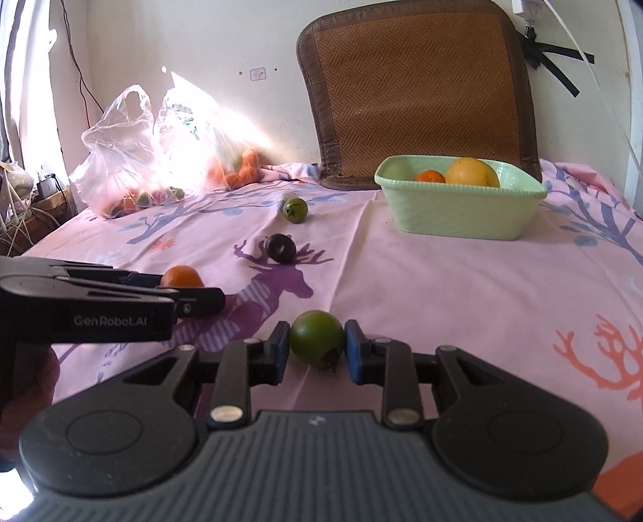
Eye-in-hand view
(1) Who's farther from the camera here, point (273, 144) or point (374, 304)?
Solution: point (273, 144)
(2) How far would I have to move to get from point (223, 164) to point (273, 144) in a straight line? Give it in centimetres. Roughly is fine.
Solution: 11cm
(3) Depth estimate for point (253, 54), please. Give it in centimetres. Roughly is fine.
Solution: 47cm
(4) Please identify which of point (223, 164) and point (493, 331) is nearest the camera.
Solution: point (493, 331)
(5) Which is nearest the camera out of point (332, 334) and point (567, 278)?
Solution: point (332, 334)
